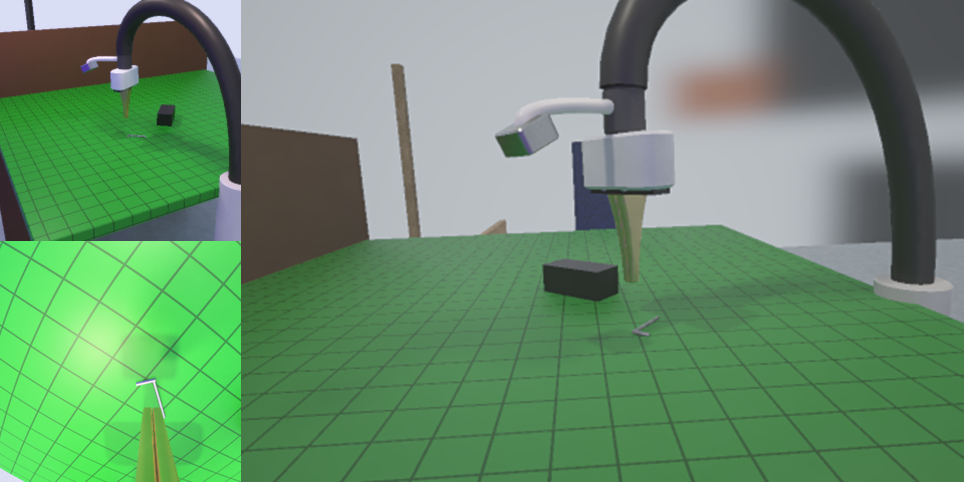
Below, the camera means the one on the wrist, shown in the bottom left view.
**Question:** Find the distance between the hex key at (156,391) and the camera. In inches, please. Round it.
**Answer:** 9 inches.

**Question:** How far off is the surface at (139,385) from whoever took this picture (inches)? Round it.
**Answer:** 9 inches.

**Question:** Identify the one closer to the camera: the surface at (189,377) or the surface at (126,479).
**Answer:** The surface at (189,377).

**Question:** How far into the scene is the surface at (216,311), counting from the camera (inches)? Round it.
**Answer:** 8 inches.

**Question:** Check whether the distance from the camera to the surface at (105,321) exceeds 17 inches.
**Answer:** No.

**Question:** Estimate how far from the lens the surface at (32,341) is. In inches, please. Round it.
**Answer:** 9 inches.

